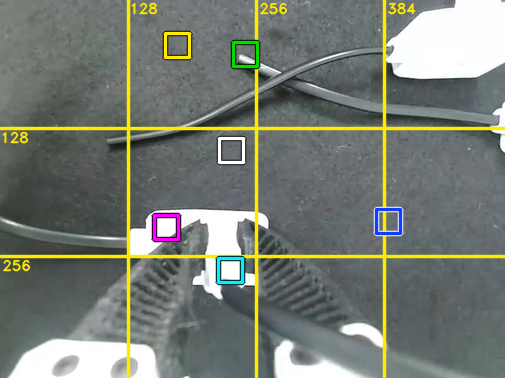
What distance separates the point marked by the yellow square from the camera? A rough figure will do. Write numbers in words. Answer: One hundred sixty-four millimetres
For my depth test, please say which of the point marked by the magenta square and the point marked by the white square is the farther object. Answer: The point marked by the white square
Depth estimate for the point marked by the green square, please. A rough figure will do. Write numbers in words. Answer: One hundred sixty-seven millimetres
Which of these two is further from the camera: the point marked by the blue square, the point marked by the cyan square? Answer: The point marked by the blue square
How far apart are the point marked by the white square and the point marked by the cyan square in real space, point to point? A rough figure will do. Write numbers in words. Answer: Sixty-three millimetres
